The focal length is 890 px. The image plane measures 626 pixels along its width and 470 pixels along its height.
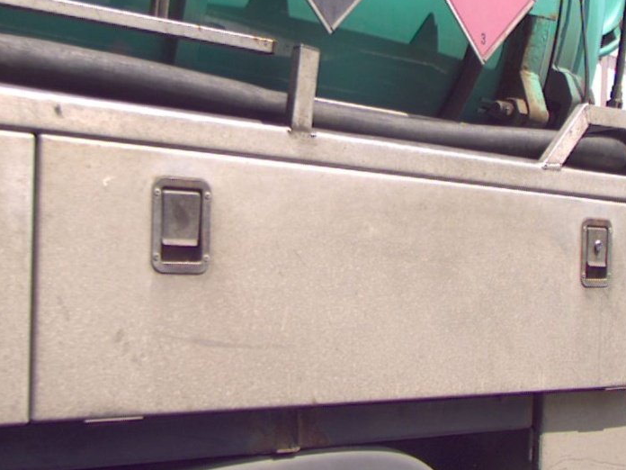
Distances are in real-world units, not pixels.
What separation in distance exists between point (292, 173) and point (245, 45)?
1.51 ft

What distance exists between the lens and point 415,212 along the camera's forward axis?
1.73m

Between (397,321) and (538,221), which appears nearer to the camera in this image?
(397,321)

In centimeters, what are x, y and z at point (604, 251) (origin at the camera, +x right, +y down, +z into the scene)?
(63, 4, 200)

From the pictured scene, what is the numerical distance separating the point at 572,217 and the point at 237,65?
76 centimetres

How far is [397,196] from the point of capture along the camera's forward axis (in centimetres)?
169

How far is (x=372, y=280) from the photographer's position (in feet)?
5.22

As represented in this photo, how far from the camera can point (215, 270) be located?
129 cm

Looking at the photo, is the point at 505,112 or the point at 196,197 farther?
the point at 505,112

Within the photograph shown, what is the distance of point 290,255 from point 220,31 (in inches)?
22.7

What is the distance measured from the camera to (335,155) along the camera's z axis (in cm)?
161

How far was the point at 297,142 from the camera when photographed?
5.26ft

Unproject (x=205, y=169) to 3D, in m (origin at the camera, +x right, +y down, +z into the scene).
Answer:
(-0.16, -0.09, 1.28)

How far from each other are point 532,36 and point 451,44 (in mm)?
220

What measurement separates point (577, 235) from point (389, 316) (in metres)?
0.50

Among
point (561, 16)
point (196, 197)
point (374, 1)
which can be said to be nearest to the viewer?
point (196, 197)

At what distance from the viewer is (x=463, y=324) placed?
1664 mm

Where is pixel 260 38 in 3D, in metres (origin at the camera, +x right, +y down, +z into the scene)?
(-0.11, -0.38, 1.79)

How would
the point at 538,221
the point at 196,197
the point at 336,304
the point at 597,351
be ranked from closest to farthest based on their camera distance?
the point at 196,197 → the point at 336,304 → the point at 538,221 → the point at 597,351

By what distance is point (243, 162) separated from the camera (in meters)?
1.31

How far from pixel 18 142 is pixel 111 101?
0.17 meters

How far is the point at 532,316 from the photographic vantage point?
1.76 meters

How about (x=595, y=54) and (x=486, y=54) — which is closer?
(x=486, y=54)
